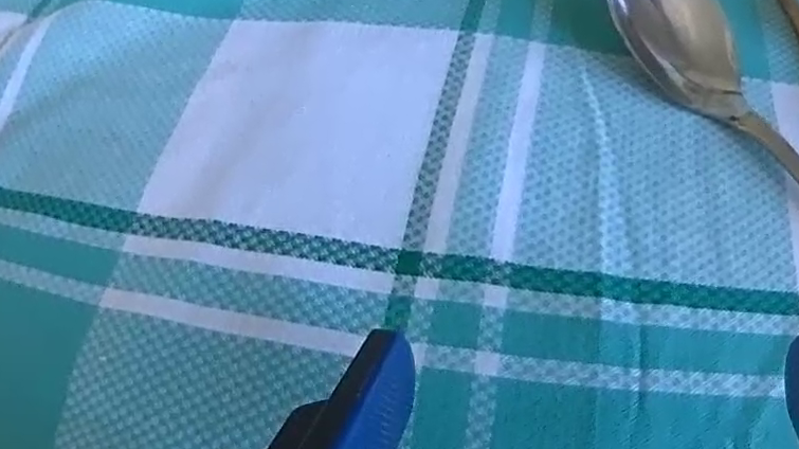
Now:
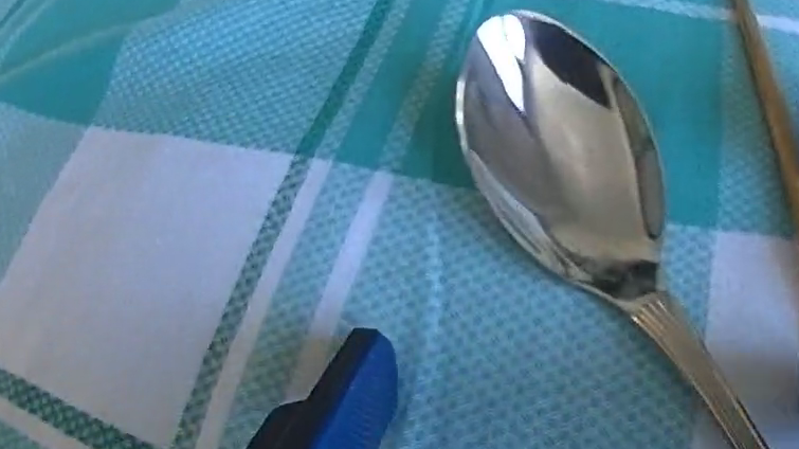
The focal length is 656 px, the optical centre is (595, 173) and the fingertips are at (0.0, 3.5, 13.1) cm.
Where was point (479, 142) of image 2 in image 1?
[624, 14]
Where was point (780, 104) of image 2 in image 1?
[797, 5]
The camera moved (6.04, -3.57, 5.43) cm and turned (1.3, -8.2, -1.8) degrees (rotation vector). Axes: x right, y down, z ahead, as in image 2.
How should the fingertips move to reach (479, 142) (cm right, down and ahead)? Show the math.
In image 1: (624, 14)
Lens distortion: small
Without the rotation = (624, 14) rotated by (-1.3, 8.2, 1.8) degrees = (724, 30)
Parallax in x = 724 − 479 = 245 px
Pixels from centre = 724 − 595 = 129 px
Depth = (focal length × move right − pixels from centre × move ahead) ÷ parallax = (656 × 6.04 − 129 × 5.43) ÷ 245 = (3962.24 − 700.47) ÷ 245 = 3261.77 ÷ 245 = 13.3 cm
Right of the camera = (x − centre x) × depth ÷ focal length = (479 − 595) × 13.3 ÷ 656 = -2.4 cm
Down from the camera = (y − centre y) × depth ÷ focal length = (142 − 173) × 13.3 ÷ 656 = -0.6 cm
Offset = (right, down, depth) − fingertips = (-2.4, -0.6, 13.3) − (0.0, 3.5, 13.1) = (-2.4, -4.1, 0.2) cm
Is that point where the fingertips would close? no
